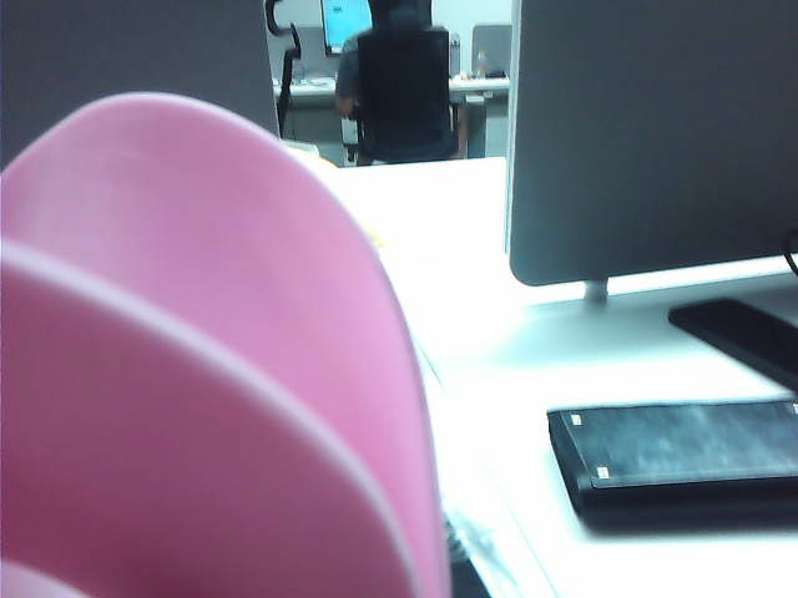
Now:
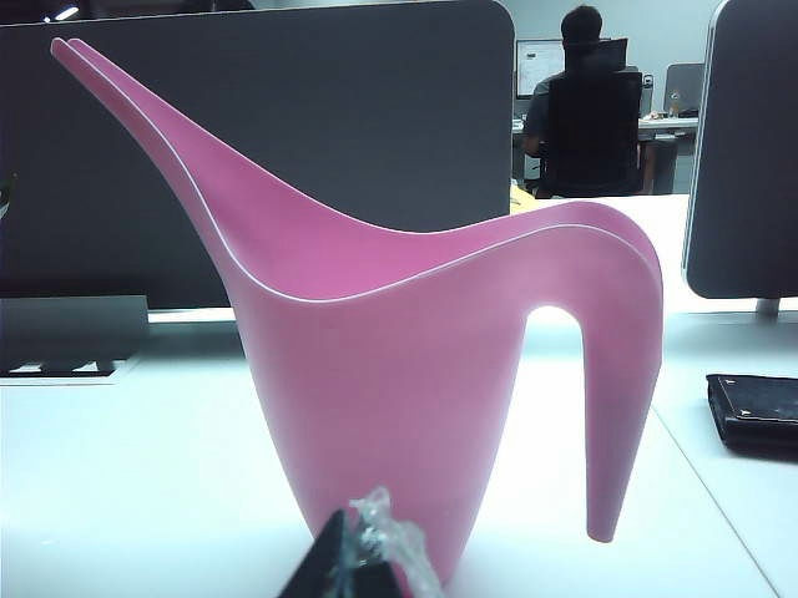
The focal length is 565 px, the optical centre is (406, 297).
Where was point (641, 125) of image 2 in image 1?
[451, 86]
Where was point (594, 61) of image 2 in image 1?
[402, 18]
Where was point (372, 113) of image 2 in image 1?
[37, 53]
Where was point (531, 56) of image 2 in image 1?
[338, 10]
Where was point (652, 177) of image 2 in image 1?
[466, 139]
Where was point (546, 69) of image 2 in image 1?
[353, 25]
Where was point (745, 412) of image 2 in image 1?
[600, 471]
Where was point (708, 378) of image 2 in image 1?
[549, 416]
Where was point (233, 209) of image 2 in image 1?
out of view
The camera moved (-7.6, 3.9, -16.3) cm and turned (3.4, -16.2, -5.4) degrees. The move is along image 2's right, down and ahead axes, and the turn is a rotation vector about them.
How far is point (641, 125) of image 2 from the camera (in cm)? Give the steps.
Same point in image 1: (451, 86)
Lens distortion: small
Corrected for the turn = (451, 86) rotated by (-3.4, 16.2, 5.4) degrees = (637, 123)
Disparity in x = 637 - 641 = -4 px, too small to triangulate
Estimated depth ≈ 332.9 cm
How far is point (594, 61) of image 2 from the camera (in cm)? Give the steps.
Same point in image 1: (402, 18)
Lens distortion: small
Corrected for the turn = (402, 18) rotated by (-3.4, 16.2, 5.4) degrees = (589, 56)
Disparity in x = 589 - 594 = -5 px, too small to triangulate
Estimated depth ≈ 273.0 cm
